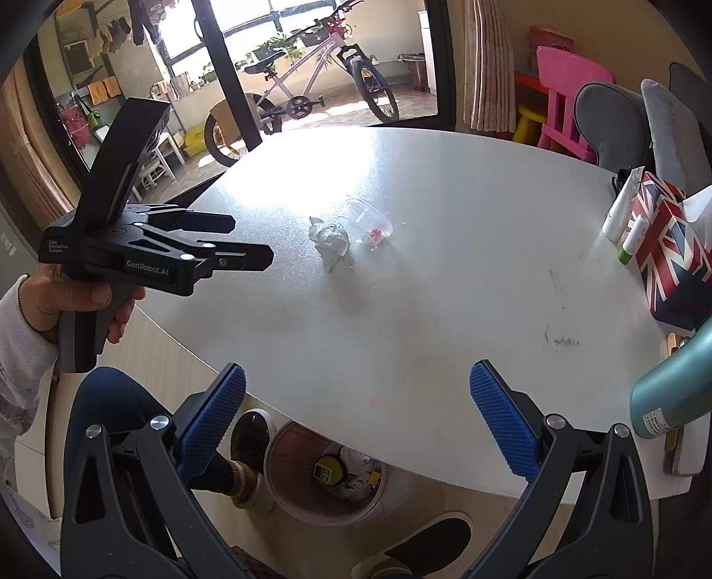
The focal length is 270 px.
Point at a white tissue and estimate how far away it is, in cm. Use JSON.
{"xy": [329, 238], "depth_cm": 27.4}
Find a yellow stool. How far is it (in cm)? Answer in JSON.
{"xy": [525, 127], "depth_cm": 100.5}
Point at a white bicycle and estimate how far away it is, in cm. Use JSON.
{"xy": [377, 101], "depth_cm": 135.8}
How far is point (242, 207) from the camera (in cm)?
41.8
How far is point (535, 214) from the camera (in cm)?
28.5
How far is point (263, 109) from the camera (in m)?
1.298
